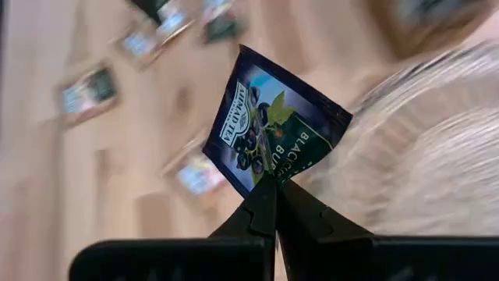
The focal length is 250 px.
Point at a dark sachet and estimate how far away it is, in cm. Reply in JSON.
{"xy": [281, 125], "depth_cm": 10.7}
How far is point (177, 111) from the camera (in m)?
0.289
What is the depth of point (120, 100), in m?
0.303
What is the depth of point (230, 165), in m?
0.125
